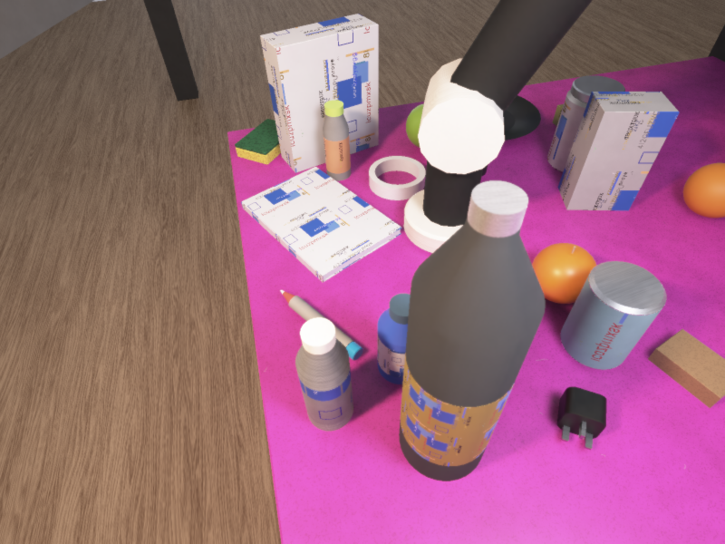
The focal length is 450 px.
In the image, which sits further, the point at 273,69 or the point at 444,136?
the point at 273,69

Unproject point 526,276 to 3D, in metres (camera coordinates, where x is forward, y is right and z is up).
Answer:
(0.266, 0.097, -0.002)

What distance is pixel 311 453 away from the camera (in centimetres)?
46.1

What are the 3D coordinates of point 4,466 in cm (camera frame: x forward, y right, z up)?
(120.0, -95.5, -51.9)

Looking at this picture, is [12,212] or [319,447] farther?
[12,212]

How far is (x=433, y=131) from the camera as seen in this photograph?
526mm

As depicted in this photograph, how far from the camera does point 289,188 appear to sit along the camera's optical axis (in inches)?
29.71

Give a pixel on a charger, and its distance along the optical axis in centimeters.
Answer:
[582,414], 44.2 centimeters

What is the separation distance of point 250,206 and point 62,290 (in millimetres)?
1295

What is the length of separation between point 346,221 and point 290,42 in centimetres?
27.7

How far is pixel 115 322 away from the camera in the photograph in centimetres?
152.5

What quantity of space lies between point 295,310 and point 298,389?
10.7 cm

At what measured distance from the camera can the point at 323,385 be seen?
1.338 ft

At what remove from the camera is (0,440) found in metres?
1.25

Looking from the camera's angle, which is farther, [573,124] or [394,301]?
[573,124]

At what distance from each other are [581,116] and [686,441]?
1.589ft

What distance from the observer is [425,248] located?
65.5cm

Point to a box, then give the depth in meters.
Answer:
(692, 366), 0.493 meters

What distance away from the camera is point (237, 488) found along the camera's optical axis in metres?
1.15
